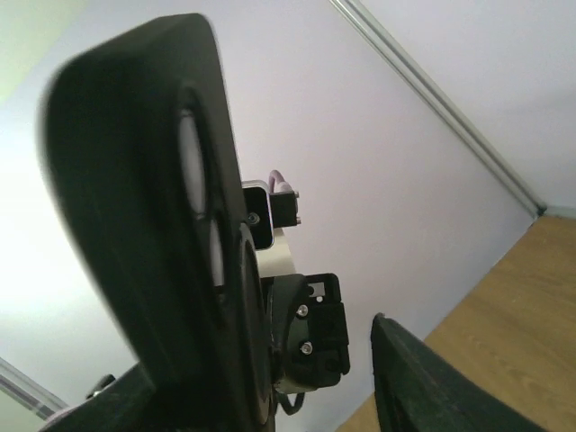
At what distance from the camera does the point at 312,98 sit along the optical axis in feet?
2.308

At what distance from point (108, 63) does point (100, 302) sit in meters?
0.805

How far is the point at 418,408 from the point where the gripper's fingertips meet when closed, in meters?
0.040

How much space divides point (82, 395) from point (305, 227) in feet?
1.964

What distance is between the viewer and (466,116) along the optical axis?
2.292 feet

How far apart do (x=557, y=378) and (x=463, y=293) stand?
0.289 m

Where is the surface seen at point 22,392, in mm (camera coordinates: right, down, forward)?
(-560, 367, 731)

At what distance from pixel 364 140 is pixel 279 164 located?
0.180 m

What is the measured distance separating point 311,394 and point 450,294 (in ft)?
1.261

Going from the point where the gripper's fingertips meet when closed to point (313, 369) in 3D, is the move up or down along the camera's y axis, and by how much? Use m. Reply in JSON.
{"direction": "down", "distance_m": 0.056}

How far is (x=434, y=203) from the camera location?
29.63 inches

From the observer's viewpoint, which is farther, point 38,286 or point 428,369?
point 38,286

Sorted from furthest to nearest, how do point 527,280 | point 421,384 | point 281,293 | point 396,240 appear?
1. point 396,240
2. point 527,280
3. point 281,293
4. point 421,384

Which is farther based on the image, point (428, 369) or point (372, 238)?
point (372, 238)

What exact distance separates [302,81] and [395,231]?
36.6 centimetres

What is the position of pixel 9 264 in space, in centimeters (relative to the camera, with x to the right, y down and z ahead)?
(-55.8, 9.3, 69.4)

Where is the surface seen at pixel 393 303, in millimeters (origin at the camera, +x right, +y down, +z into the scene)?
(229, 190, 773)

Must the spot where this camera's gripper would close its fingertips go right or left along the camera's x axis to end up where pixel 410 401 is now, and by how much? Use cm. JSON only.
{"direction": "right", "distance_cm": 2.3}

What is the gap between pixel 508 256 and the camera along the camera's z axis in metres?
0.711

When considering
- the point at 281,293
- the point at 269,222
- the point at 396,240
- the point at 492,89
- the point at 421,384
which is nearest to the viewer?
the point at 421,384

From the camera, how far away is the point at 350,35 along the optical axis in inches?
27.28

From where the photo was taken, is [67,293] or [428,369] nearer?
[428,369]

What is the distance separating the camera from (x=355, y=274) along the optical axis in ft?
2.491

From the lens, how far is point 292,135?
2.329 feet

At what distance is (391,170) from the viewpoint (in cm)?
73.6

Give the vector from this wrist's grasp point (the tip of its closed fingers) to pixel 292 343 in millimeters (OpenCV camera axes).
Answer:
(1, 38, 103)

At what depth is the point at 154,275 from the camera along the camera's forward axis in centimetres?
4.0
